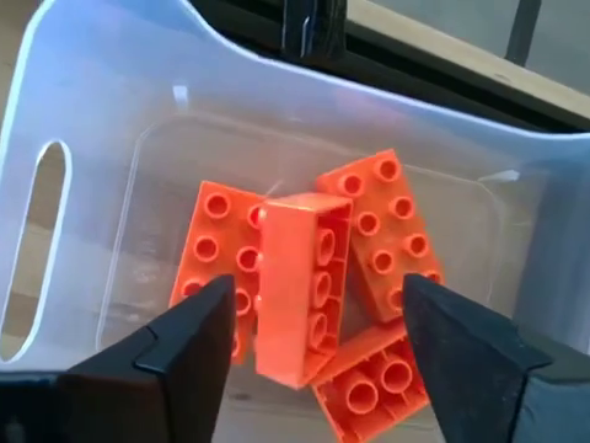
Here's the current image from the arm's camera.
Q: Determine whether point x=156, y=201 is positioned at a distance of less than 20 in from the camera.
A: Yes
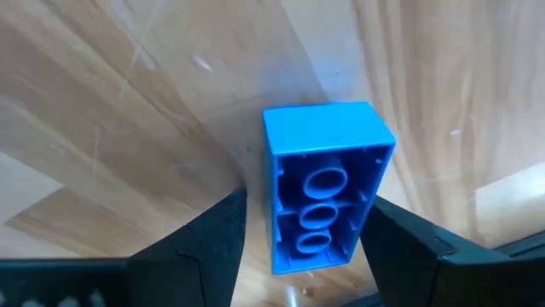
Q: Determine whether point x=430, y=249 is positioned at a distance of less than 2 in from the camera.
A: No
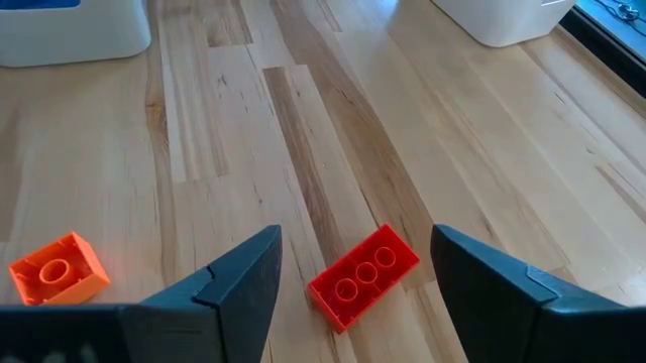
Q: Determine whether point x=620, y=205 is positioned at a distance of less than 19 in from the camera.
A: Yes
